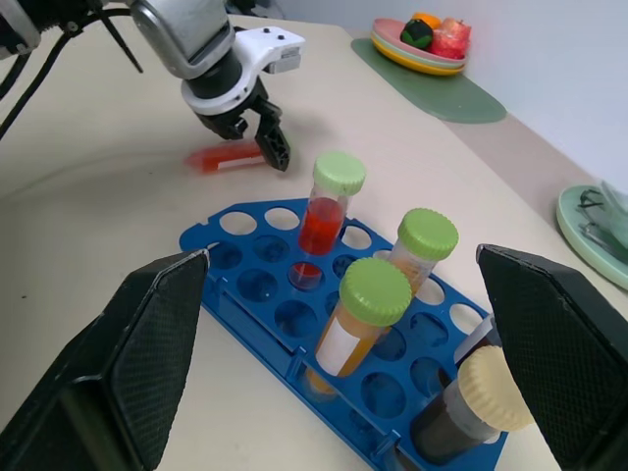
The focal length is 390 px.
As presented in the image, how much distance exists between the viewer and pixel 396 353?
10.10 inches

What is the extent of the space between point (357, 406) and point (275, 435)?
2.42 inches

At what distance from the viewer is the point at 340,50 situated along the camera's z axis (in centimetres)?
74.6

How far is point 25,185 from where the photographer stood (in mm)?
332

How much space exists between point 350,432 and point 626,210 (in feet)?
1.419

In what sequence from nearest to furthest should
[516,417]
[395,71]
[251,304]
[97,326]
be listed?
[97,326]
[516,417]
[251,304]
[395,71]

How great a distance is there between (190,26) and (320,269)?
0.634 ft

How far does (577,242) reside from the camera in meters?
0.443

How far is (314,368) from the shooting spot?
0.233 metres

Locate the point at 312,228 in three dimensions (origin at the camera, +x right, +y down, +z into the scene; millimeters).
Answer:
(3, -5, 284)

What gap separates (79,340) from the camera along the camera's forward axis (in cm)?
6.0

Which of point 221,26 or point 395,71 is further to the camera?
point 395,71

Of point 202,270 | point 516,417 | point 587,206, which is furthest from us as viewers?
point 587,206

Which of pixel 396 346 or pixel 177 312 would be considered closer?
pixel 177 312

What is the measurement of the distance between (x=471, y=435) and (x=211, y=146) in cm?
36.3

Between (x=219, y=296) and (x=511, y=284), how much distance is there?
0.716 ft

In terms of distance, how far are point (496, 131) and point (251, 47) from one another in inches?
18.34

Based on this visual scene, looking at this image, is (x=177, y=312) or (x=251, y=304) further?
(x=251, y=304)

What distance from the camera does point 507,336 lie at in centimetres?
8.6

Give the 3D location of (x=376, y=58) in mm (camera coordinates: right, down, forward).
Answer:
(132, -344, 752)

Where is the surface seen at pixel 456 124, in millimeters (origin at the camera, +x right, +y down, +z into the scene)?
(239, -179, 622)

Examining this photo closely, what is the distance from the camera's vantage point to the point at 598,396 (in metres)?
0.060

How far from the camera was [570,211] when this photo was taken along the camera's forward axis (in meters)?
0.493
